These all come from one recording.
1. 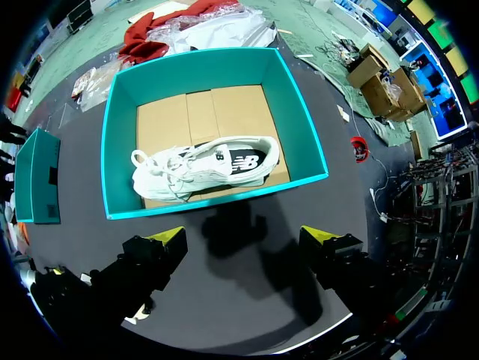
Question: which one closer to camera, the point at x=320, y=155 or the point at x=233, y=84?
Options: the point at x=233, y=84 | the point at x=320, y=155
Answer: the point at x=320, y=155

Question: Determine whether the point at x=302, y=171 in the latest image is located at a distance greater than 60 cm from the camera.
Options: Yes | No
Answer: No

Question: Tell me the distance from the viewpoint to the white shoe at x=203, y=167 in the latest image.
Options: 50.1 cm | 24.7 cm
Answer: 24.7 cm

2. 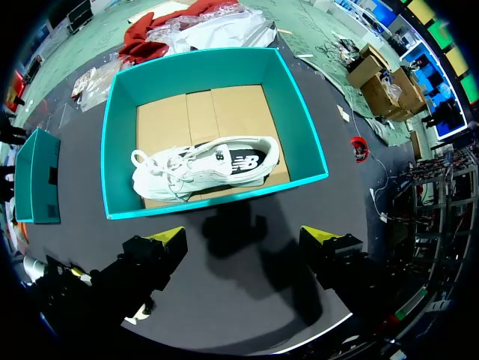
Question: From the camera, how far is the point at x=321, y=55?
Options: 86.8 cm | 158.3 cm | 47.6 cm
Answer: 158.3 cm

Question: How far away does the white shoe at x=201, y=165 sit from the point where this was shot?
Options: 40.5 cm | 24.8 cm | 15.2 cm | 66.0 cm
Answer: 24.8 cm

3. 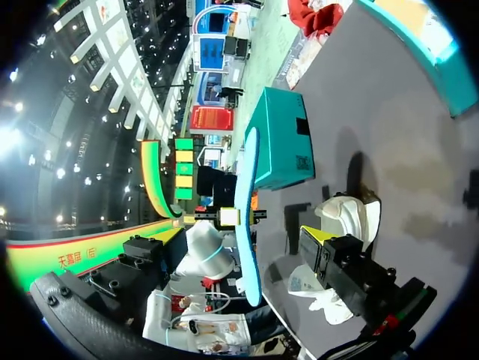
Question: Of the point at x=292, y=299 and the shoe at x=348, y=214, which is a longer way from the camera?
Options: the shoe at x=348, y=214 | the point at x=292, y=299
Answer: the point at x=292, y=299

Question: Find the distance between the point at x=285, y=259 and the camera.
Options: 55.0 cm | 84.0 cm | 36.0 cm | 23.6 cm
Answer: 55.0 cm

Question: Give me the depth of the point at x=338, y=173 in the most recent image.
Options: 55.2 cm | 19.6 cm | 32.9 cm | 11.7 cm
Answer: 32.9 cm

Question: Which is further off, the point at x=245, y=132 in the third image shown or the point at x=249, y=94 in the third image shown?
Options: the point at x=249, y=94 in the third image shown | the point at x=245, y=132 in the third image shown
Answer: the point at x=249, y=94 in the third image shown

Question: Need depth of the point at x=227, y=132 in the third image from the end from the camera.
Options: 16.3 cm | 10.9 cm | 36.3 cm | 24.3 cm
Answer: 36.3 cm

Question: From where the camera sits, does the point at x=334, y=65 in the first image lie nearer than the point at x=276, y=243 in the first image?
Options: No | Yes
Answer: No

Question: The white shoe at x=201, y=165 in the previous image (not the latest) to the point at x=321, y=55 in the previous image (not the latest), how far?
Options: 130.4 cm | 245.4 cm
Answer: 245.4 cm

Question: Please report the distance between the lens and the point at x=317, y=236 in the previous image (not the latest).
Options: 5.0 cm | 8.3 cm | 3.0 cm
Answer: 8.3 cm

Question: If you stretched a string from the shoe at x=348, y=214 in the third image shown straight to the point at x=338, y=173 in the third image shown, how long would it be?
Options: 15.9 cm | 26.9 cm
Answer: 15.9 cm

